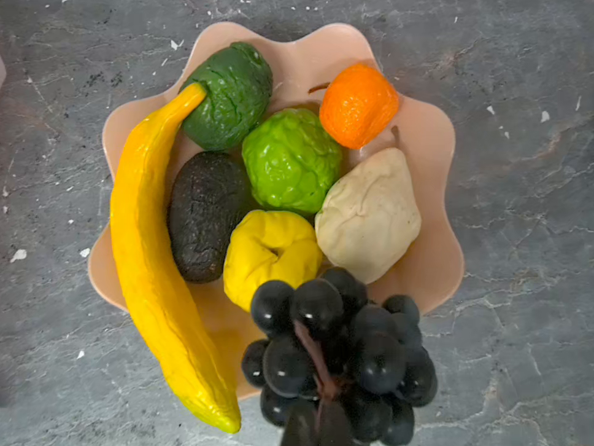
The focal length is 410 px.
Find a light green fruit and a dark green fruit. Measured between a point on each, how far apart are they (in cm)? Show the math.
Light green fruit: pixel (292, 161), depth ≈ 27.7 cm
Dark green fruit: pixel (231, 94), depth ≈ 27.2 cm
Gap in the image plane ≈ 5.8 cm
Depth gap = 27.7 - 27.2 = 0.5 cm
Distance = √(gap in the image plane² + depth gap²) = √(5.8² + 0.5²) = 5.8 cm
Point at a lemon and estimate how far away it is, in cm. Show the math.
Location: (267, 250)
Opposite edges: (222, 275), (313, 229)
Size in pixels = √((313 - 222)² + (275 - 229)²) = 102 px
Real size ≈ 6.5 cm
Depth = focal length × real size / size in pixels = 410 × 6.5 / 102 = 26.1 cm
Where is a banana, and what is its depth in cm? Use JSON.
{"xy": [151, 250], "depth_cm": 26.0}
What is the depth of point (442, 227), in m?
0.284
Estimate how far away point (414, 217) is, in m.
0.274
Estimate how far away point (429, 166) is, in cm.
29.6
